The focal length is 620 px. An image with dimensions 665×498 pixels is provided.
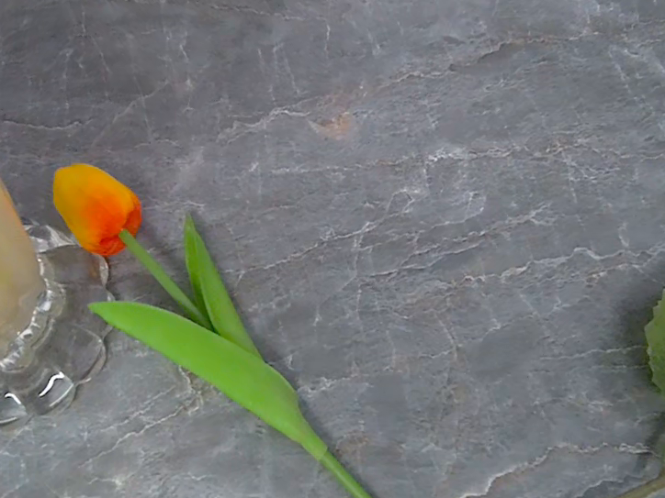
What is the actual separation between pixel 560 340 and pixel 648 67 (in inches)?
5.94

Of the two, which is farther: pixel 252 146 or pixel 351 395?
pixel 252 146

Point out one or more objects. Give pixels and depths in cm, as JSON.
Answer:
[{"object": "orange tulip", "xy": [98, 207], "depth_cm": 26.5}]

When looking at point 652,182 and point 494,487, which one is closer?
point 494,487

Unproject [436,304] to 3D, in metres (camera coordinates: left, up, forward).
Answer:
(-0.047, -0.024, 0.288)

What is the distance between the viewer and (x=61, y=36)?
33.1 centimetres

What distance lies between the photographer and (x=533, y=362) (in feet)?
0.924

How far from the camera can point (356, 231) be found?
0.298 m

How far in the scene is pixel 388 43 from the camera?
0.338 meters

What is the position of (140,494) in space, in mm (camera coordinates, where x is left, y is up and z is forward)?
(82, -97, 253)

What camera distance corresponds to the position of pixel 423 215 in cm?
30.3

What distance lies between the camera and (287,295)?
28.6 centimetres

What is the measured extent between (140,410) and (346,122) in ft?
0.543

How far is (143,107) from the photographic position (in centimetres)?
31.7

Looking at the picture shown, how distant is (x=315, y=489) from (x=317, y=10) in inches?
9.17

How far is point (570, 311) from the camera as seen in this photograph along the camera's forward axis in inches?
11.45

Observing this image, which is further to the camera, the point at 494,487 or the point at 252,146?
the point at 252,146

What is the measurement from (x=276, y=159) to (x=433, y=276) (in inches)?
3.69
